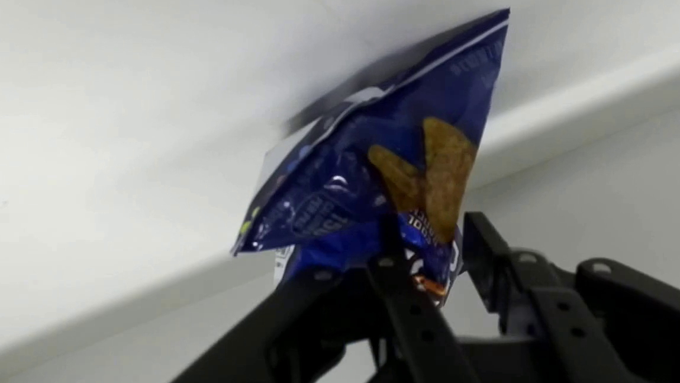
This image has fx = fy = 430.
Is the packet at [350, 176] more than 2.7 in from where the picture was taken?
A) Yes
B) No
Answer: A) Yes
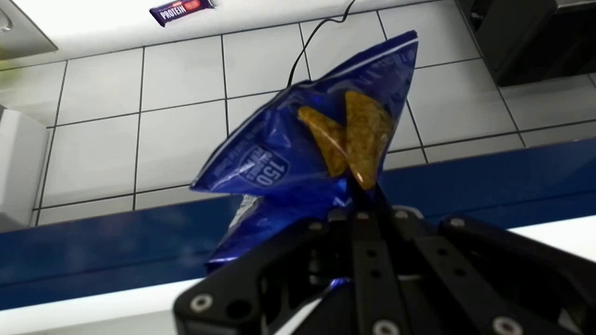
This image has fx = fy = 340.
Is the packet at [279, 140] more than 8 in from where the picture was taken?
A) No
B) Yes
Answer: A) No
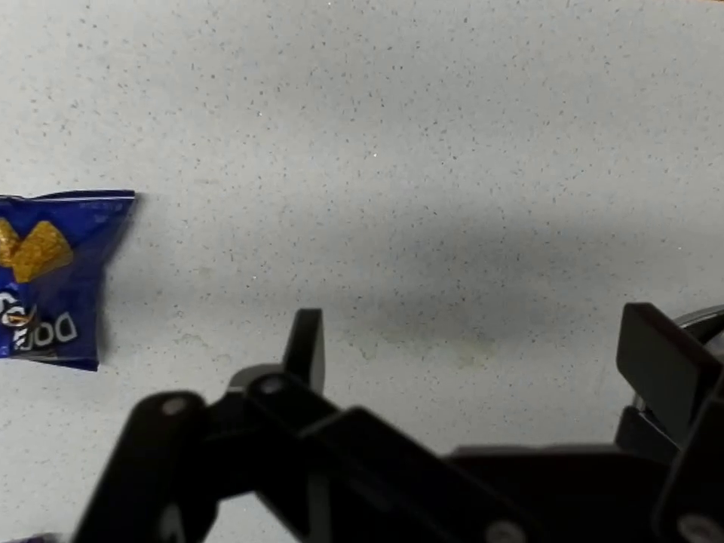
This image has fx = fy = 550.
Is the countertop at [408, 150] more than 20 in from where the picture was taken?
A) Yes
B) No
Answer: B) No
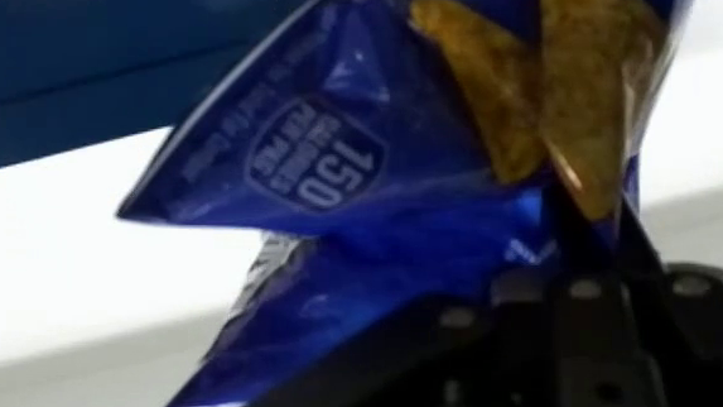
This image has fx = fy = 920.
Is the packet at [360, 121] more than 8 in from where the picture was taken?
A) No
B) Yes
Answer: A) No
